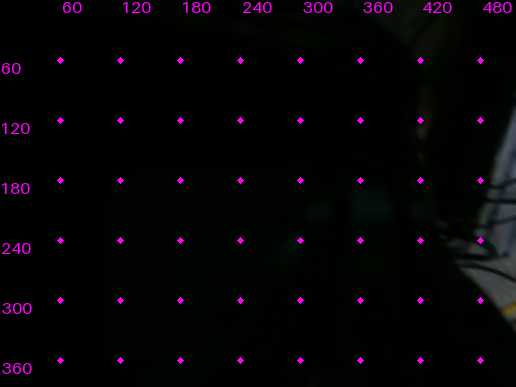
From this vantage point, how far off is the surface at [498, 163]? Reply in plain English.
610 mm or so.
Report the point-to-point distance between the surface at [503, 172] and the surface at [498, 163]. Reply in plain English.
About 12 mm apart.
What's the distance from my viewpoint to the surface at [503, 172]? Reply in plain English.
Roughly 614 mm.
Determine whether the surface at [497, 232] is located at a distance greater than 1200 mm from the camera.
no
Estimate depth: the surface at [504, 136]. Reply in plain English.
Maybe 594 mm.
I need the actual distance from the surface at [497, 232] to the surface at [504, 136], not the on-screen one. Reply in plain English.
They're about 122 mm apart.
